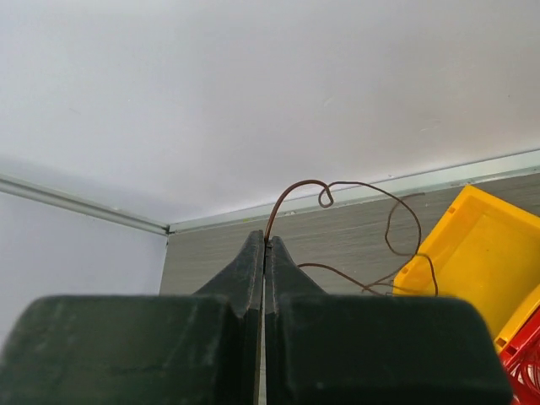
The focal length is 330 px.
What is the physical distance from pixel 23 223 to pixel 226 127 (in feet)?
1.829

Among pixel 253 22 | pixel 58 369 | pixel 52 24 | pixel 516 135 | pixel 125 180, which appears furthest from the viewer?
pixel 125 180

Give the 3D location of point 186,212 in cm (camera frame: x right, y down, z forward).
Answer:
(-20.7, 2.5, 81.2)

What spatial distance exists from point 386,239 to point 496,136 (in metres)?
0.197

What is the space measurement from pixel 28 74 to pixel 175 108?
0.539ft

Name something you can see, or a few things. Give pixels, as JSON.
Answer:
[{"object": "thin dark brown cable", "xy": [347, 183]}]

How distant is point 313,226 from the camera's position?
59.4 centimetres

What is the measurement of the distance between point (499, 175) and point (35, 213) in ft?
2.859

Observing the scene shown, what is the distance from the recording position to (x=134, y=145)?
50.7cm

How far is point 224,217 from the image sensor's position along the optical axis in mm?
771

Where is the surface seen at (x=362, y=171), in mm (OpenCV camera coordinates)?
(145, -48, 524)

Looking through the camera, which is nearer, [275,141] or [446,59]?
[446,59]

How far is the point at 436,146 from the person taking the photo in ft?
1.431

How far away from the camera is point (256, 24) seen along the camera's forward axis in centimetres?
28.3

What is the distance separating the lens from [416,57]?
30.1 centimetres

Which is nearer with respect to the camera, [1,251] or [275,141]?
[275,141]

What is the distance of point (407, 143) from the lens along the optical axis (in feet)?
1.429

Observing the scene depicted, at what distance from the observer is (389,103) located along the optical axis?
364 millimetres
